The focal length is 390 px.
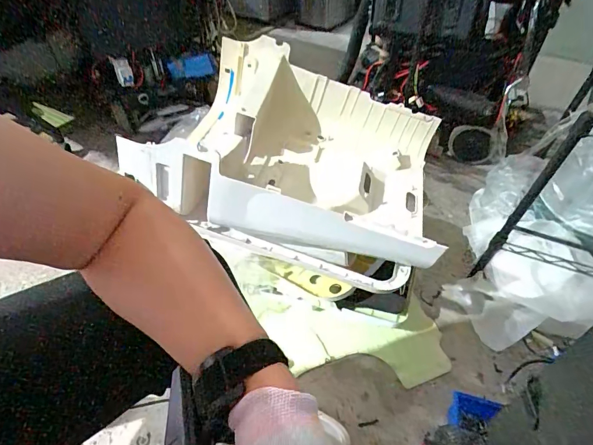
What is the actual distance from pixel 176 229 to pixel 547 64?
1313mm

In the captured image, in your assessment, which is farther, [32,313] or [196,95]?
[196,95]

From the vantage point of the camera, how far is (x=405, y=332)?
0.88 metres

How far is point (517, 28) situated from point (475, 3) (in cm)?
12.3

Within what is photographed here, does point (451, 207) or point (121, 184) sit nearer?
point (121, 184)

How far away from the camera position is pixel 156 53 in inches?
54.28

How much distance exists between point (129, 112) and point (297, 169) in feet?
2.52

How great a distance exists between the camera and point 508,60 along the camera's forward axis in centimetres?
99.1

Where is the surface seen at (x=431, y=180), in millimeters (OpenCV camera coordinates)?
(409, -126, 1176)

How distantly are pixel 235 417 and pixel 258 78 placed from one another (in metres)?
0.81

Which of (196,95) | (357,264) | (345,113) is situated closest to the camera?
(357,264)

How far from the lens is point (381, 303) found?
852 millimetres

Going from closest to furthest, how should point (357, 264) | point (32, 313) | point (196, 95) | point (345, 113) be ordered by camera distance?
1. point (32, 313)
2. point (357, 264)
3. point (345, 113)
4. point (196, 95)

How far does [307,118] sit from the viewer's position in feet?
3.07

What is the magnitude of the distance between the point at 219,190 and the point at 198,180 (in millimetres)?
80

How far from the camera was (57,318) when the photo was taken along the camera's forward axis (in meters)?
0.40

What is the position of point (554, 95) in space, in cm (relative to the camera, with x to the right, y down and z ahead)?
(87.1, -42.9, 130.6)

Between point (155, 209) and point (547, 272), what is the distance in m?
0.78

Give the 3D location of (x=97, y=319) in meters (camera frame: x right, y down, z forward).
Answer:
(-0.209, 0.102, 0.407)

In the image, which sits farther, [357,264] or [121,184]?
[357,264]

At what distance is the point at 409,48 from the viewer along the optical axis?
1038 millimetres

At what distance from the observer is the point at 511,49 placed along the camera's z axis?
3.178 feet

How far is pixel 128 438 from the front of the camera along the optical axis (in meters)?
0.74
